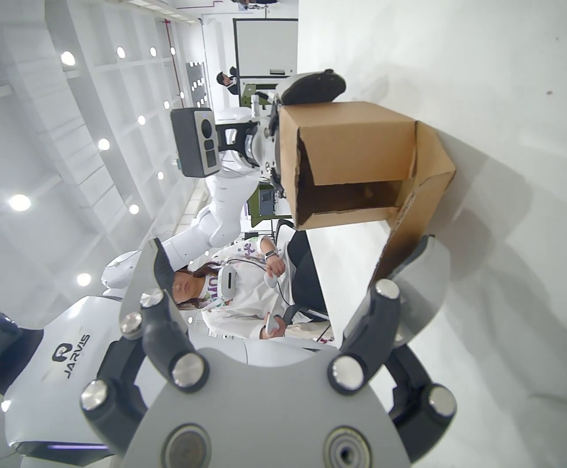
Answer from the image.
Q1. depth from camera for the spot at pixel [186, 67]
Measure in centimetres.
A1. 568.2

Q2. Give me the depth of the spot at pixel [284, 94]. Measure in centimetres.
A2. 18.3

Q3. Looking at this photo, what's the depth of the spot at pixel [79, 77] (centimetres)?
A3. 370.6

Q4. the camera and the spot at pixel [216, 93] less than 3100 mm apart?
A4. Nope

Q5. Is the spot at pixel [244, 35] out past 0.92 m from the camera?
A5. Yep

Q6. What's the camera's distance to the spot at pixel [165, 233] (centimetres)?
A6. 543.0

